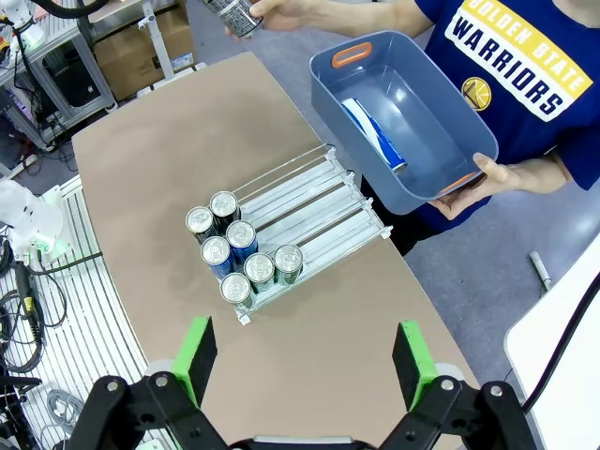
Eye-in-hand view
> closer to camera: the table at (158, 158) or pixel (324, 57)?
pixel (324, 57)
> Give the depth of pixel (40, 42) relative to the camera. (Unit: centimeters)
109.2
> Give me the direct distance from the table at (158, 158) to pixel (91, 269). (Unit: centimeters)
36.4
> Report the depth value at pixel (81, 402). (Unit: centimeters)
69.3
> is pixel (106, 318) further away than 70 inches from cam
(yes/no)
No.
